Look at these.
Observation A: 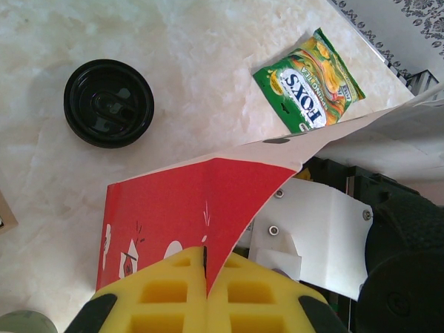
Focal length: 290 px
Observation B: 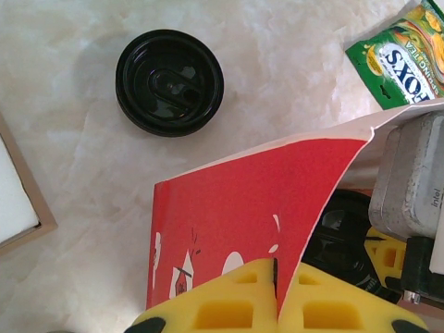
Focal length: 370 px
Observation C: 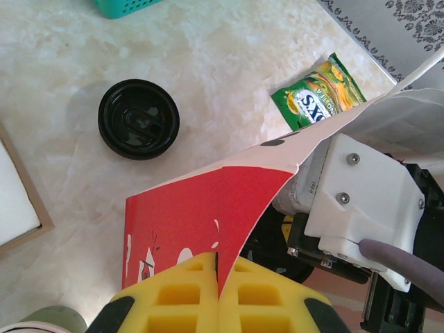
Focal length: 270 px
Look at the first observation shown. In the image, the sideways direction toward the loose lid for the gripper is left.
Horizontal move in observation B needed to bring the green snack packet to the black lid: left.
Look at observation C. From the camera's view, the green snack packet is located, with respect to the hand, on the right.
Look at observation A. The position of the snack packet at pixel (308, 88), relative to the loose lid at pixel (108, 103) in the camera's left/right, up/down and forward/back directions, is 252 millimeters to the right, 41 millimeters up and 107 millimeters forward.
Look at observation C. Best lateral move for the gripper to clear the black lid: right.
